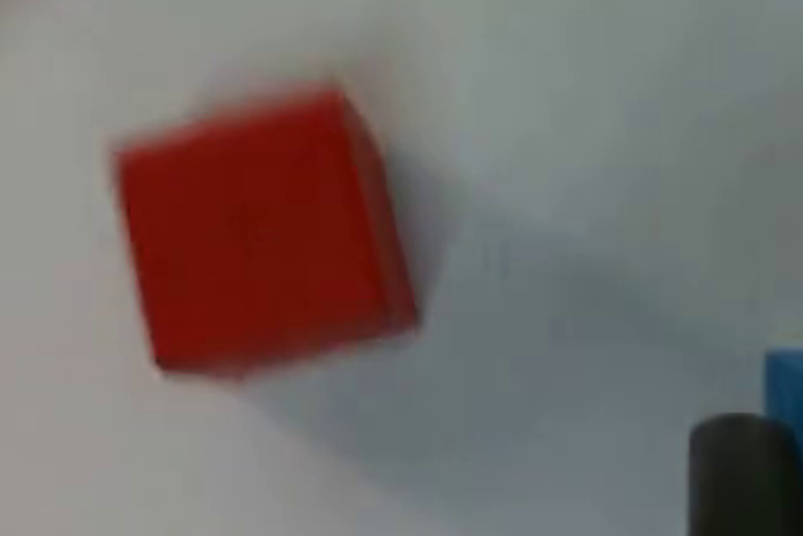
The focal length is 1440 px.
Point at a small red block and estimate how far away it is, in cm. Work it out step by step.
Pixel: (259, 219)
Opposite edges: (136, 267), (389, 203)
Size in pixels = √((389 - 136)² + (267 - 203)²) = 261 px
True size ≈ 3.2 cm
Distance = focal length × true size / size in pixels = 1440 × 3.2 / 261 = 17.7 cm
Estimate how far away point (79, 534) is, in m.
0.192
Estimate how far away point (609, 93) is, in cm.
19.6
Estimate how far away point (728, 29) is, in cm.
19.7
